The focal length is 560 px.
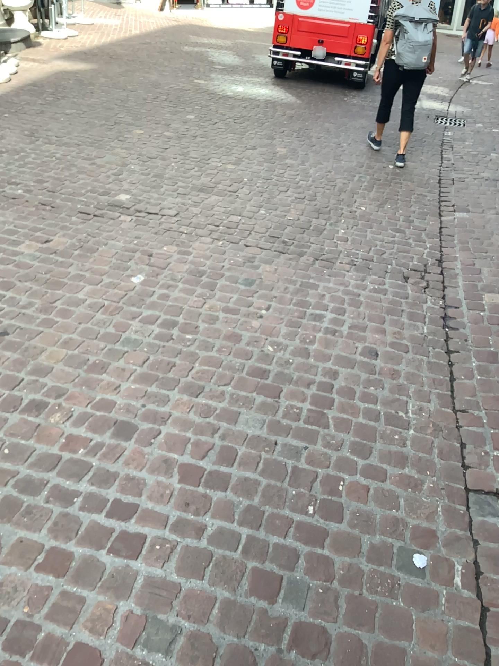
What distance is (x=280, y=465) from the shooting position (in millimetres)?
1960

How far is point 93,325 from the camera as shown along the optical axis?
8.51 feet

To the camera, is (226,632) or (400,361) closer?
(226,632)

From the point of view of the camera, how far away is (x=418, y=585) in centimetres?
161

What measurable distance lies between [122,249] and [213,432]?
158cm

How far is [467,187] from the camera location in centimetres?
475

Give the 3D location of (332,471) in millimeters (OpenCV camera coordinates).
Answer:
(296, 510, 1958)

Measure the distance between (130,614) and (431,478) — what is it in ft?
3.60

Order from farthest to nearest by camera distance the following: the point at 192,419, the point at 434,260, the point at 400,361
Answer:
the point at 434,260, the point at 400,361, the point at 192,419

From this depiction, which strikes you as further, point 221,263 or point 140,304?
point 221,263

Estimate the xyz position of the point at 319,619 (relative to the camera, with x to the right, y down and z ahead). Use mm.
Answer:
(193, 793, 1506)

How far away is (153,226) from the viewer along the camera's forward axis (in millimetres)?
3576

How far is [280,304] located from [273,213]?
1.25m

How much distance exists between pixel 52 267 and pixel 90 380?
101 centimetres

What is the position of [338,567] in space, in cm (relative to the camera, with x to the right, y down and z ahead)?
(26, 71, 164)

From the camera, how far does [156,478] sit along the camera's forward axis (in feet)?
6.10

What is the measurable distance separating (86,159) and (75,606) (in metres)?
3.94

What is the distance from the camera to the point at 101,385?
224cm

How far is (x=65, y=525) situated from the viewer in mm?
1681

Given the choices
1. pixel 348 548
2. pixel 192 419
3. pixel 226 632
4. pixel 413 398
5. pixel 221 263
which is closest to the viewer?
pixel 226 632

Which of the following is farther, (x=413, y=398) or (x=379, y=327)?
(x=379, y=327)

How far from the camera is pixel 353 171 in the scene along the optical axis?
16.1 ft

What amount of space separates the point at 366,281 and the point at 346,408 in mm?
1153
